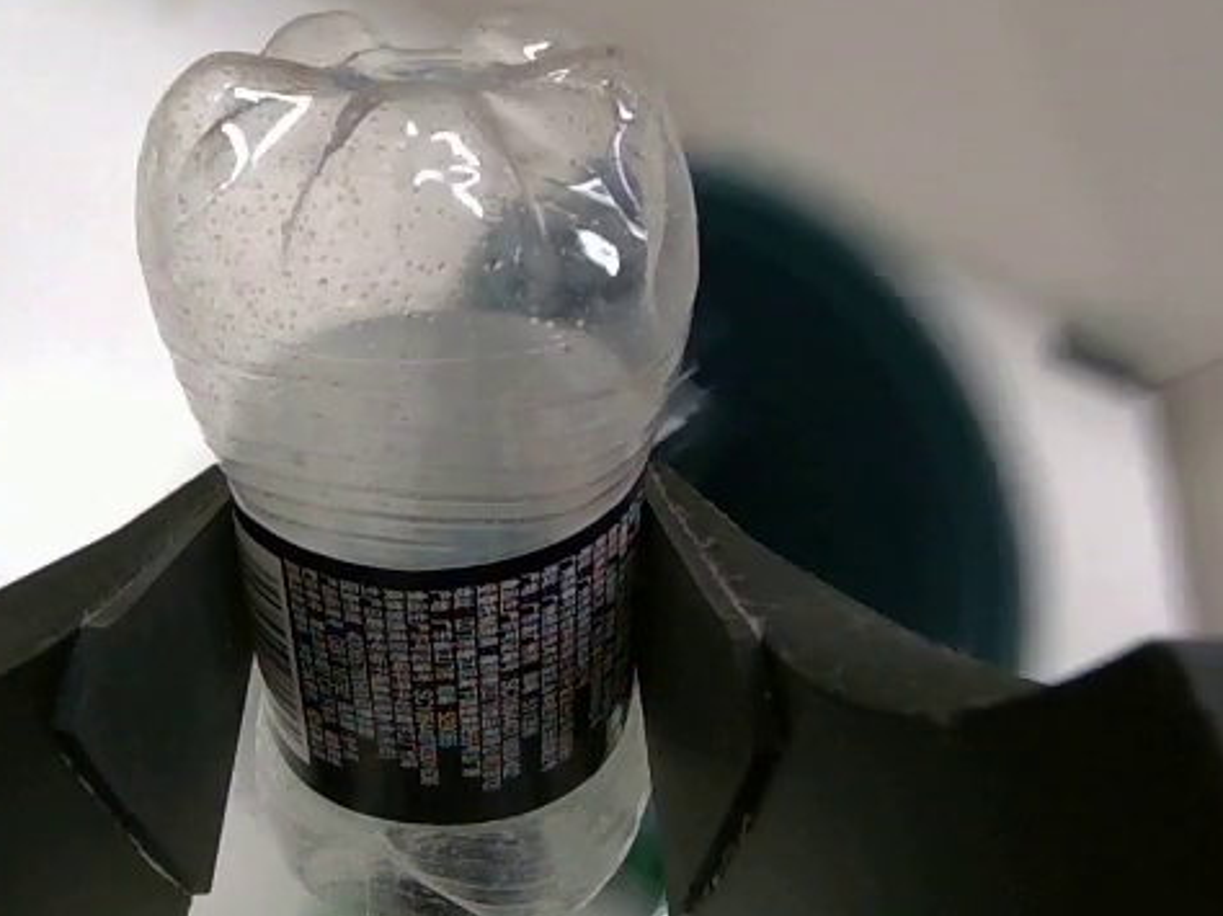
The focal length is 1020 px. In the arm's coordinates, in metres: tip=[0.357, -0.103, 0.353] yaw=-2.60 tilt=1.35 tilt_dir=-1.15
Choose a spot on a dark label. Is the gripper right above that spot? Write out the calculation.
Dark label: at (445, 674)
Where the gripper would land: (102, 711)
Gap right in the picture ≈ -0.009 m (measured in the arm's xy plane; from this camera angle, the point appears right of the landing spot)
Gap up in the picture ≈ -0.031 m (measured in the arm's xy plane; from this camera angle, the point appears above the landing spot)
Picture right, in the arm's axes = (cos(yaw), sin(yaw)) = (cos(-2.60), sin(-2.60)) = (-0.857, -0.516)
Picture up, in the arm's axes = (-sin(yaw), cos(yaw)) = (0.516, -0.857)
Move = gap right × picture right + gap up × picture up = -0.009 × (-0.857, -0.516) + (-0.031) × (0.516, -0.857) = (-0.008, 0.031) m
Target = tip + move = (0.357, -0.103) + (-0.008, 0.031) = (0.349, -0.072) m
Distance to move = √((-0.008)² + 0.031²) = 0.032 m
Lined up (within 0.02 m)? 0.032 ≥ 0.02, so no
